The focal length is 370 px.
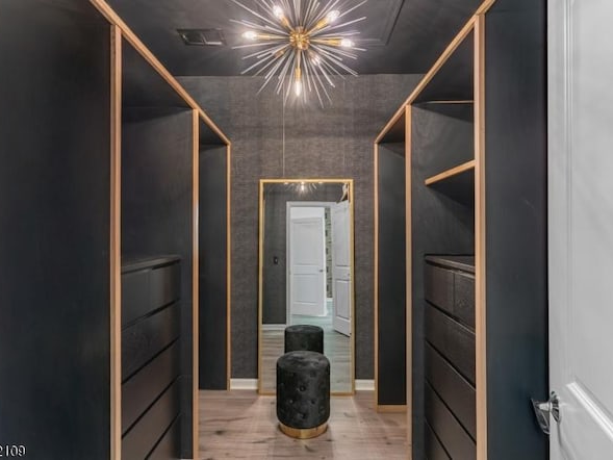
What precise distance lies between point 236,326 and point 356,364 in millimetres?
1120

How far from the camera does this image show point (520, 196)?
45.7 inches

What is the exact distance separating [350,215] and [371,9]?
1.56 meters

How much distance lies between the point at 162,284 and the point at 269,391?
1.83 metres

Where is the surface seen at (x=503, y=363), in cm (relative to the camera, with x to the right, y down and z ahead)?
(62, 42, 117)

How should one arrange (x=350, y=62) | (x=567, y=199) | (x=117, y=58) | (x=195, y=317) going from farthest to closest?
(x=350, y=62) > (x=195, y=317) > (x=117, y=58) > (x=567, y=199)

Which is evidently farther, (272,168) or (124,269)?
(272,168)

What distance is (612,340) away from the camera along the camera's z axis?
2.26 ft

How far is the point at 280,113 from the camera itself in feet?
10.9

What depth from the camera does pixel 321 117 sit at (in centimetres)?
329

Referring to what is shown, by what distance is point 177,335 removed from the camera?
2.03 meters

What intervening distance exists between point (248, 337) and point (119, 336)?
2.14 meters

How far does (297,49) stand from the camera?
2.10 metres

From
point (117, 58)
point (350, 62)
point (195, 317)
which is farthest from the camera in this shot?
point (350, 62)

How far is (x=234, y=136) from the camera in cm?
331

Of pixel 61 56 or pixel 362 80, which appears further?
pixel 362 80

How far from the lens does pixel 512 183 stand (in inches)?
46.0

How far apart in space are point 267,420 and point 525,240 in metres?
2.33

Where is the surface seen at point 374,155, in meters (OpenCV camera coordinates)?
(0.58, -0.64, 3.16)

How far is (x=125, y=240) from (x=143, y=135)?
60 centimetres

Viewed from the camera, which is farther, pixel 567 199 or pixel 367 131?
pixel 367 131

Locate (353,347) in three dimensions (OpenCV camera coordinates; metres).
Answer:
(0.41, 1.03, 3.22)

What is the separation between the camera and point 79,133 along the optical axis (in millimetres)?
1072
